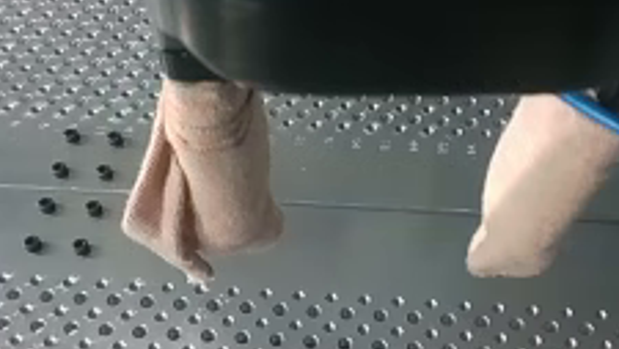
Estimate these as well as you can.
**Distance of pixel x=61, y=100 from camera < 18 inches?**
no

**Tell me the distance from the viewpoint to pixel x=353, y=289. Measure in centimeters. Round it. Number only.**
50

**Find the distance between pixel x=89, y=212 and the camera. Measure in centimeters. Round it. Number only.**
54

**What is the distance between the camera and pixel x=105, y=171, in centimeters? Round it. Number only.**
56

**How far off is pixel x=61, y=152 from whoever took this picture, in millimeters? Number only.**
577

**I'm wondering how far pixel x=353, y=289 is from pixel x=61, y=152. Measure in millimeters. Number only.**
226

